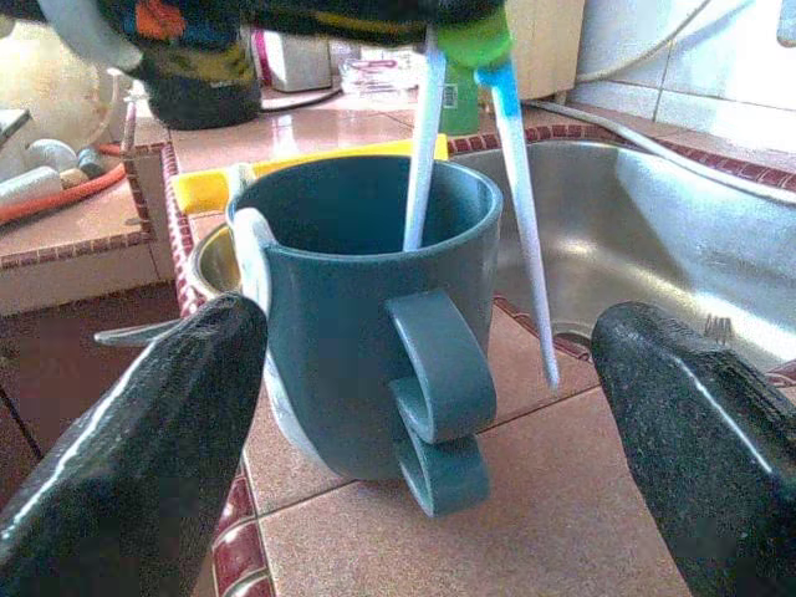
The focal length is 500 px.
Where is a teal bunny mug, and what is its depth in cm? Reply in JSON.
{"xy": [379, 386], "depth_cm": 13.4}
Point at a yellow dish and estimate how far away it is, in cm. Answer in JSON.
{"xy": [200, 192], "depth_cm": 23.7}
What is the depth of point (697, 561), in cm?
6.9
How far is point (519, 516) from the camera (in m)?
0.16
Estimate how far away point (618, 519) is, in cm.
15.6
